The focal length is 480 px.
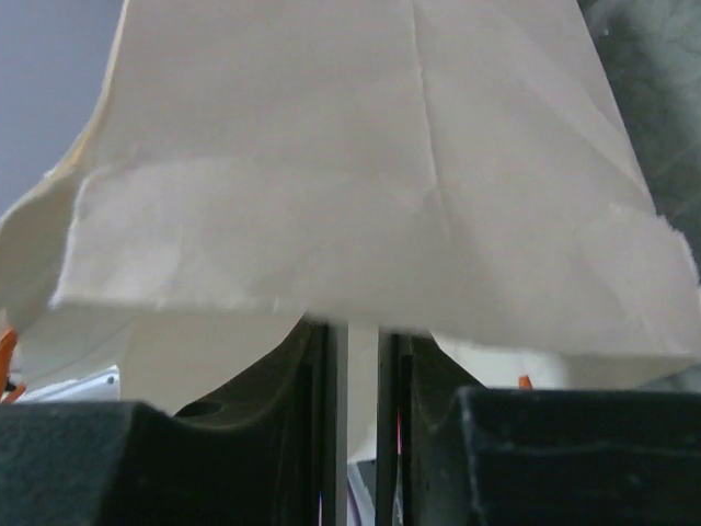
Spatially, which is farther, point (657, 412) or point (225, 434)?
point (225, 434)

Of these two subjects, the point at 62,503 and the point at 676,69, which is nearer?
the point at 62,503

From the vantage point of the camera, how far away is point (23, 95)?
0.514 meters

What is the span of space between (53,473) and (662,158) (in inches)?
6.81

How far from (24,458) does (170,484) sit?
0.049 ft

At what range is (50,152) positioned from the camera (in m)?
0.561

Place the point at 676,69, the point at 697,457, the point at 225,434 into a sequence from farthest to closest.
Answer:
the point at 676,69
the point at 225,434
the point at 697,457

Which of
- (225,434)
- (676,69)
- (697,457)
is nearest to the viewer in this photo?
(697,457)

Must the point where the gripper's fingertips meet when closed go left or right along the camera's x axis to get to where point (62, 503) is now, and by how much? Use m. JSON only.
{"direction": "left", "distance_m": 0.025}

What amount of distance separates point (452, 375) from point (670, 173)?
0.364 feet

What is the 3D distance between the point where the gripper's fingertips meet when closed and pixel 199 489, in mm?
103

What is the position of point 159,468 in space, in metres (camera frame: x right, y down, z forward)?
(-0.017, 0.018, 0.044)

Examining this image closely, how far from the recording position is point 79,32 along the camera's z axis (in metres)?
0.489

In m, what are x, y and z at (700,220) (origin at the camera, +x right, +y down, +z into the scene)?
(0.107, -0.013, 0.136)

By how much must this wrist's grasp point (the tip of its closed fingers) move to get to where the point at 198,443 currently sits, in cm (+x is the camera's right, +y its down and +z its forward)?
(-2.0, -0.1, -10.4)

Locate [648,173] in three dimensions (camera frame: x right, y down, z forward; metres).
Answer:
(0.100, -0.030, 0.151)

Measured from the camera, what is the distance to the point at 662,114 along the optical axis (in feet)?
0.476

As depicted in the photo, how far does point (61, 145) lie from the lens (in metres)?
0.558

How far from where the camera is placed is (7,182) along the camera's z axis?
1.865 feet

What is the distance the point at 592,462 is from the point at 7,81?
0.625 m

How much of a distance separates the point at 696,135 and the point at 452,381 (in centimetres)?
11.6

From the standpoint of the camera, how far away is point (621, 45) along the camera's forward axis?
0.516 ft

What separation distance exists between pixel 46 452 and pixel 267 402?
0.046 metres

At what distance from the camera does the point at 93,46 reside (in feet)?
1.645

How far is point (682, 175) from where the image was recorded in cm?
14.0

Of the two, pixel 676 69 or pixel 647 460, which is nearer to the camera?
pixel 647 460
